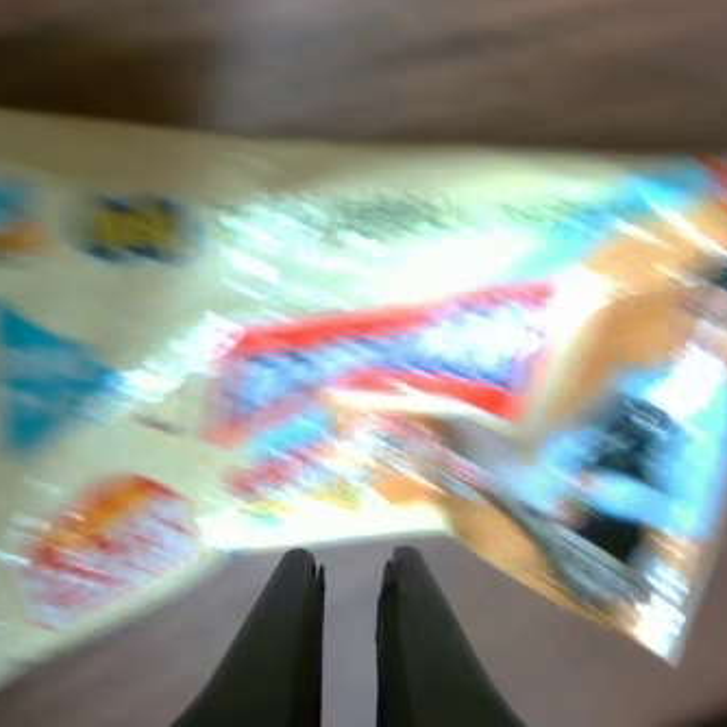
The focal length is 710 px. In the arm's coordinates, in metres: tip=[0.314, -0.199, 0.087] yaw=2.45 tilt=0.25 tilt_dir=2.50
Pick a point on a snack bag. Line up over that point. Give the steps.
Snack bag: pixel (218, 344)
Going straight down, the gripper lands at: (246, 324)
Gap right in the image ~ -0.008 m
Gap up in the image ~ -0.005 m
Image right, in the arm's axes = (cos(yaw), sin(yaw)) = (cos(2.45), sin(2.45)) = (-0.770, 0.638)
Image up, in the arm's axes = (-sin(yaw), cos(yaw)) = (-0.638, -0.770)
Move = gap right * image right + gap up * image up = -0.008 * (-0.770, 0.638) + (-0.005) * (-0.638, -0.770) = (0.009, -0.001) m
Target = tip + move = (0.314, -0.199) + (0.009, -0.001) = (0.323, -0.200) m
Distance to move = sqrt(0.009**2 + (-0.001)**2) = 0.009 m
Already lined up (within 0.02 m)? 0.009 < 0.02, so yes
